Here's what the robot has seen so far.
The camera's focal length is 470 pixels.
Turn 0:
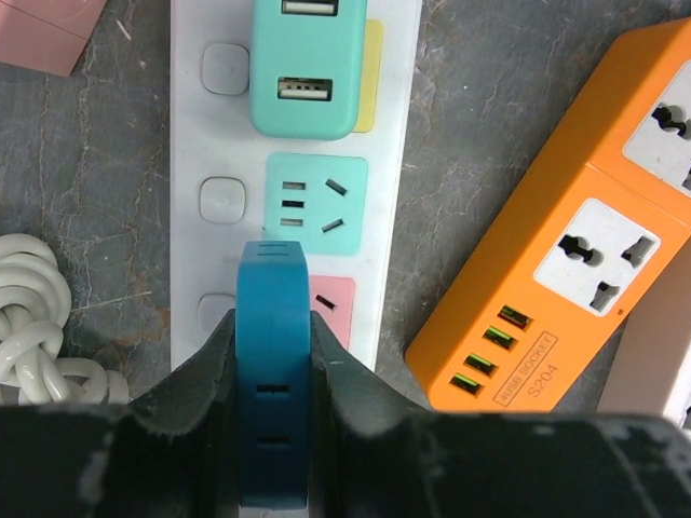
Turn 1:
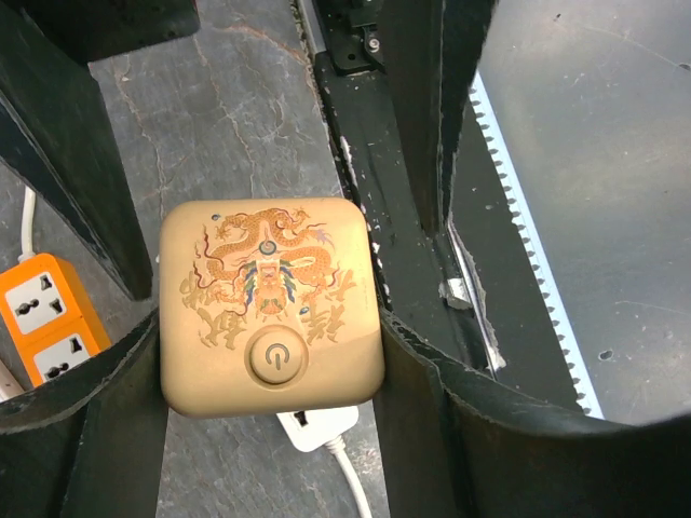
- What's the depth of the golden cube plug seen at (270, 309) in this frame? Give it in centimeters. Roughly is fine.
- 12 centimetres
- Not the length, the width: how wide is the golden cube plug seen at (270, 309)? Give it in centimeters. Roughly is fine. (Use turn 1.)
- 5 centimetres
